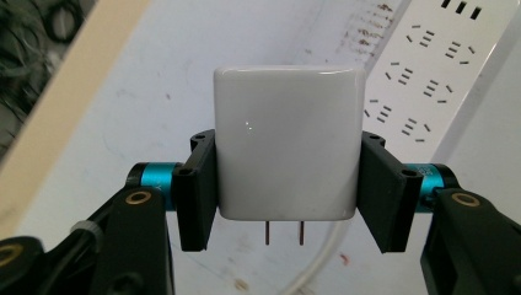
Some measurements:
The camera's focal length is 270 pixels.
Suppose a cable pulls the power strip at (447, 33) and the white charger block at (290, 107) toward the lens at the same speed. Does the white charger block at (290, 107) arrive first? Yes.
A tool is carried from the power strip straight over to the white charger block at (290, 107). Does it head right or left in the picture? Left.
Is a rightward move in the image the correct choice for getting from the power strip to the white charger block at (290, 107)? No.
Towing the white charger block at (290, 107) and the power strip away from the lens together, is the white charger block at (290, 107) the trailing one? Yes.
